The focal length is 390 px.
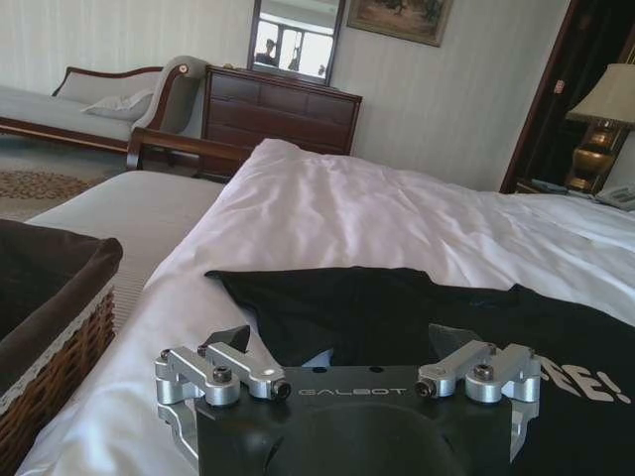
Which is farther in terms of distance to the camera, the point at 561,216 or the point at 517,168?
the point at 517,168

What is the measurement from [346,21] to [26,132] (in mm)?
2495

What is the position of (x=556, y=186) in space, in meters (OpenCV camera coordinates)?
(1.428, -0.337, 2.340)

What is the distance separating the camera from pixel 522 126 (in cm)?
351.8

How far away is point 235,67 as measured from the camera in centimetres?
291.9

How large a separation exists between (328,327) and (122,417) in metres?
0.221

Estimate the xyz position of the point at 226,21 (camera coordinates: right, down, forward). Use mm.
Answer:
(-732, -1762, 3090)

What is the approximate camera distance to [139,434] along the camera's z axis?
0.788 feet

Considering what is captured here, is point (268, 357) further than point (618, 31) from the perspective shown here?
No

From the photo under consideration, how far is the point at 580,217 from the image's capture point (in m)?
1.287

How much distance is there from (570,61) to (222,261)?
12.363ft

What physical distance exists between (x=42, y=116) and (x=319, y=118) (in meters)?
1.900

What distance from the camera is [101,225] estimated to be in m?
0.962

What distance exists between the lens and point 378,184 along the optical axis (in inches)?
46.90

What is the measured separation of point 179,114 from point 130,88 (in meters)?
0.524

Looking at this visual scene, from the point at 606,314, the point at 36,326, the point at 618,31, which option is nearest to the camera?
the point at 36,326

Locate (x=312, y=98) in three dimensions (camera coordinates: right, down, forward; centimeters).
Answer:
(-5.0, -107.0, 289.8)

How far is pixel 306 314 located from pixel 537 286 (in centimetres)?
47.8

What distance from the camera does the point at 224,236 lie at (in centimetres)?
55.8

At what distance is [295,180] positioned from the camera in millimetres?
1027

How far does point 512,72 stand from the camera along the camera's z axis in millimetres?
3355

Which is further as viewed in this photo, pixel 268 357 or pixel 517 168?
pixel 517 168

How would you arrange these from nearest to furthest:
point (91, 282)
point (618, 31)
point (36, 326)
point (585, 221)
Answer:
point (36, 326) → point (91, 282) → point (585, 221) → point (618, 31)
